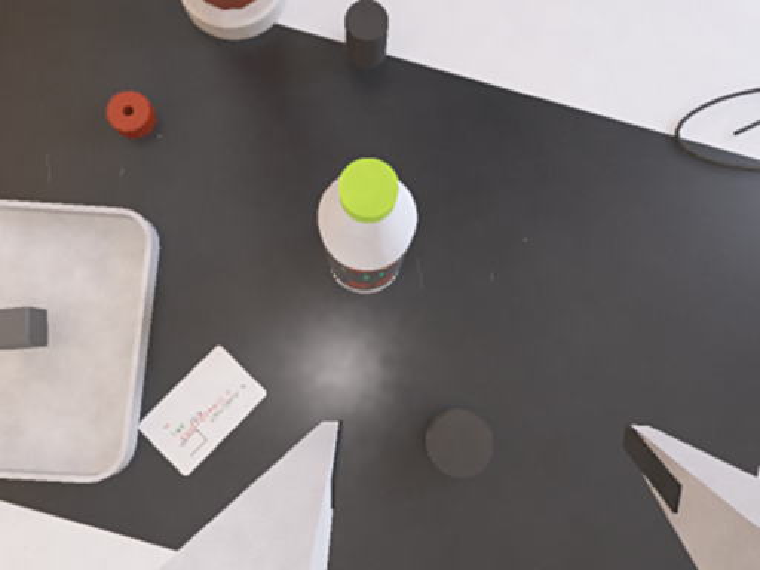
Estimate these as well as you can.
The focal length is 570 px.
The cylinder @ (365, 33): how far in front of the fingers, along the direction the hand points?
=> Still 35.1 cm.
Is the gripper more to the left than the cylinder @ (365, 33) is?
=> nope
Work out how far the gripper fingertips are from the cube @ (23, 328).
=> That's about 39.2 cm.
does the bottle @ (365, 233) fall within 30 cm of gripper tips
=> yep
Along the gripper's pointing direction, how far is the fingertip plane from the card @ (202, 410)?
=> I'd say 27.0 cm.
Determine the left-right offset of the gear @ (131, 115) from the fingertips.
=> It's 23.1 cm to the left.
